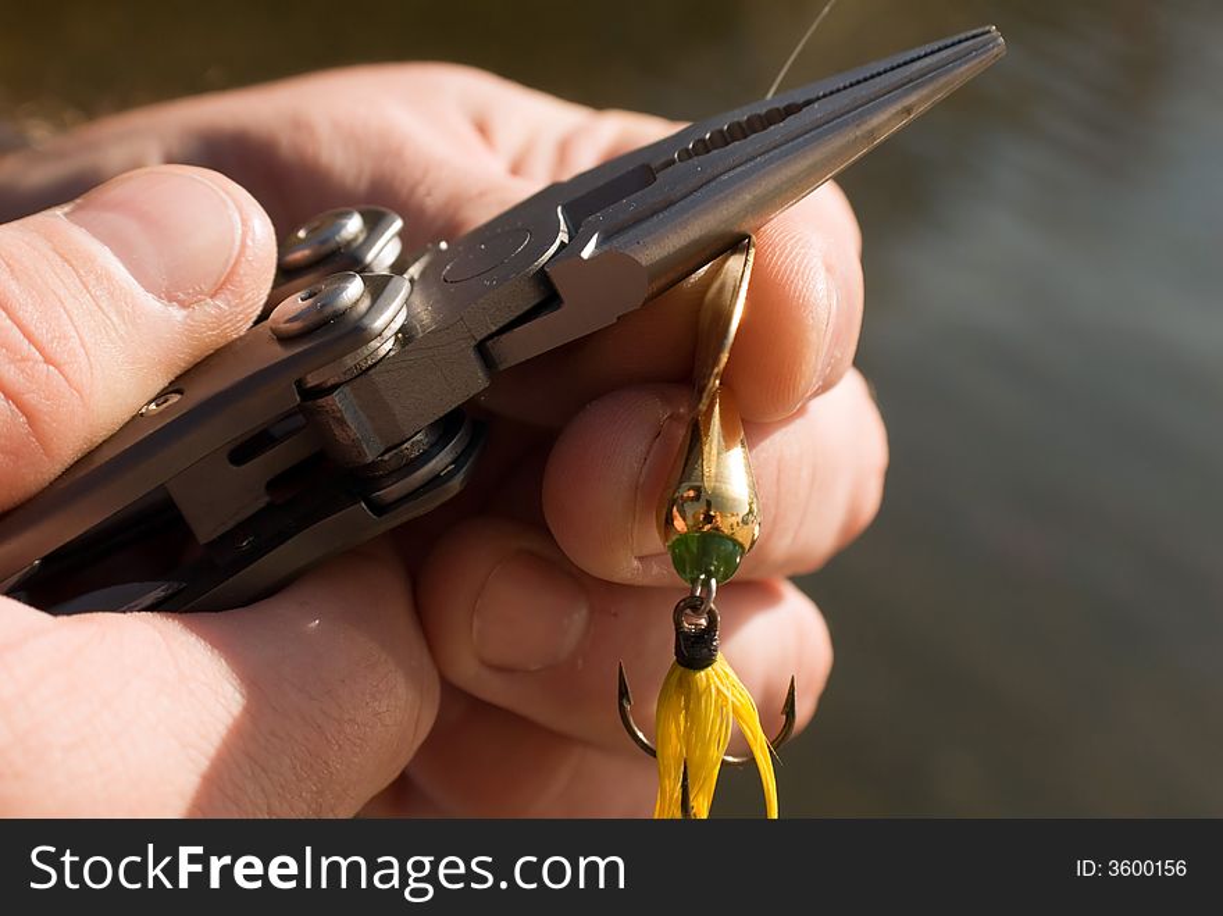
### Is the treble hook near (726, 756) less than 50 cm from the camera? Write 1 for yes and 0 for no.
1

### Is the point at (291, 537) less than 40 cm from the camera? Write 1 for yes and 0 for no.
1

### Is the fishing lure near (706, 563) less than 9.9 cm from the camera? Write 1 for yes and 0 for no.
0

